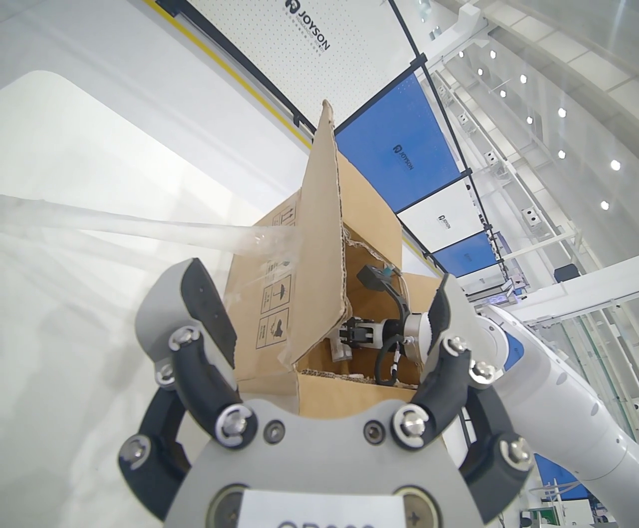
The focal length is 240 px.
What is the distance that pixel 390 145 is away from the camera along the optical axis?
2451 mm

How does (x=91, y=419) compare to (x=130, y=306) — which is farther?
(x=130, y=306)

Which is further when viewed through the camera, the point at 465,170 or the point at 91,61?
the point at 465,170

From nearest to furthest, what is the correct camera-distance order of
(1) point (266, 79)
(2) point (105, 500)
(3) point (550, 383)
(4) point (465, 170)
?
(2) point (105, 500) < (3) point (550, 383) < (1) point (266, 79) < (4) point (465, 170)

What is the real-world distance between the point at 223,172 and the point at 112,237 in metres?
1.187

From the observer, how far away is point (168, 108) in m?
1.191

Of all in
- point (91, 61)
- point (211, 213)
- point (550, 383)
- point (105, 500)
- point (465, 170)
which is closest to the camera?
point (105, 500)

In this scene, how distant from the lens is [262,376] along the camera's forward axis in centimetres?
22.5

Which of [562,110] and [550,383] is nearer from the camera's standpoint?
[550,383]

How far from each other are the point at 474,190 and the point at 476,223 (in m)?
0.681

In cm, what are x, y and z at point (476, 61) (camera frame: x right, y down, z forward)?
(364.1, -492.4, 538.4)

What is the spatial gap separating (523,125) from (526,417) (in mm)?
7785

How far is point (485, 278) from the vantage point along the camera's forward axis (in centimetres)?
463.8

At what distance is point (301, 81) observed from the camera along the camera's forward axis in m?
1.919

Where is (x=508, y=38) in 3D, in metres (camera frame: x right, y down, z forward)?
(3.954, -4.908, 4.610)

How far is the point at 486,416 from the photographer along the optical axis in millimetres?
73

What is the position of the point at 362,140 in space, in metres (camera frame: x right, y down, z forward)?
(0.375, -1.253, 2.397)

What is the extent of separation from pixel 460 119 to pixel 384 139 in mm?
4652

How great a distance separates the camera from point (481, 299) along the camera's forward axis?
200.43 inches

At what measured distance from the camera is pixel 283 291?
0.847 feet

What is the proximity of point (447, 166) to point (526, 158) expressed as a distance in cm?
475.7

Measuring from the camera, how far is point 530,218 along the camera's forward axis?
5.200 m

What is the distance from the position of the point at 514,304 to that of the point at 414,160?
4485 mm
